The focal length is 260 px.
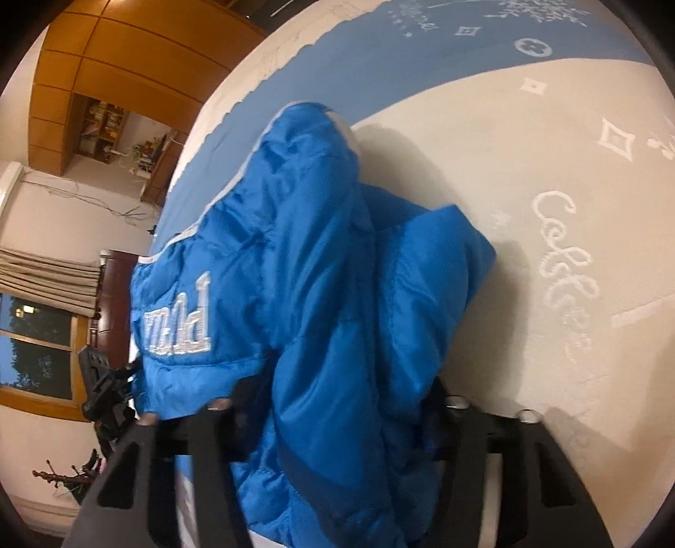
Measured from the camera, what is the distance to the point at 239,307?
109 mm

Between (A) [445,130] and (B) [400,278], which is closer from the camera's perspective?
(B) [400,278]

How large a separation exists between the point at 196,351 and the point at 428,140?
17.2 cm

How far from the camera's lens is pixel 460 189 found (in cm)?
11.1

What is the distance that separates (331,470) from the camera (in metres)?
0.067

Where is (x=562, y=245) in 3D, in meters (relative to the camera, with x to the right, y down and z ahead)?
(0.092, -0.017, 0.078)

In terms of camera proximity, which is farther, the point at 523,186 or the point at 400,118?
the point at 400,118

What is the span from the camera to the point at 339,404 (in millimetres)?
71

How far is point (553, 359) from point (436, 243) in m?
0.067

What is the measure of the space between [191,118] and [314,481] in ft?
8.161

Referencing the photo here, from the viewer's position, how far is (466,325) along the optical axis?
101 millimetres

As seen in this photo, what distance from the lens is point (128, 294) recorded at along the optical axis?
1.985 m

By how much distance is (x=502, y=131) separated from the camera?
9.8 cm

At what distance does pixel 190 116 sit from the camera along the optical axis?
1583 mm

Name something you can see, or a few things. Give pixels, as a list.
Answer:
- window (38, 346)

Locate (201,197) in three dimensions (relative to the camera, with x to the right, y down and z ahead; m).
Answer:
(-0.208, -0.136, 0.339)

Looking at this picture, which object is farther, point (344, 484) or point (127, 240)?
point (127, 240)

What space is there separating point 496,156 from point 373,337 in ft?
0.346
